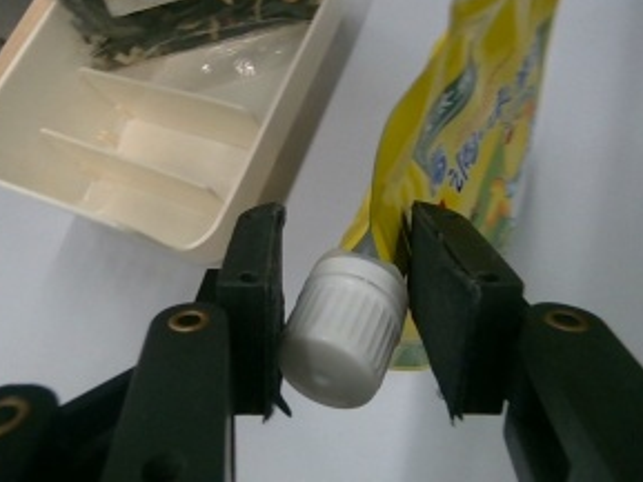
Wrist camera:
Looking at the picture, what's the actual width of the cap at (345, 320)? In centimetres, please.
1.9 centimetres.

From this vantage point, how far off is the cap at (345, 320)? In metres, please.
0.084 metres.

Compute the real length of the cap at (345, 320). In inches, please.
1.1 inches.

